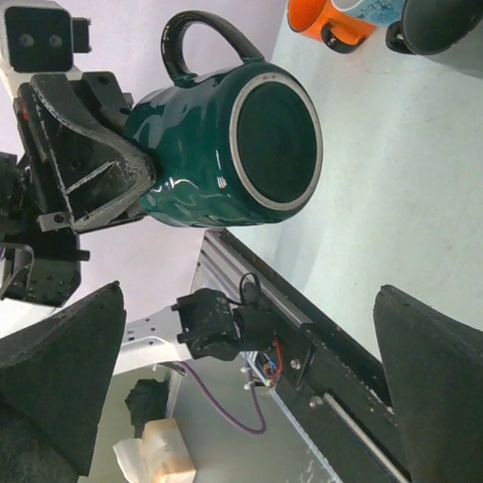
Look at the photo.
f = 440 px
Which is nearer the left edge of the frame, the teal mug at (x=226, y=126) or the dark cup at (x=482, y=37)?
the teal mug
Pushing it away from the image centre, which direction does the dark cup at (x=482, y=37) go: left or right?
right
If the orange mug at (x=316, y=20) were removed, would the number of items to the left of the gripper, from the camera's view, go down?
no
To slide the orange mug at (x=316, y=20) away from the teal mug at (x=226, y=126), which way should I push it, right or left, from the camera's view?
right
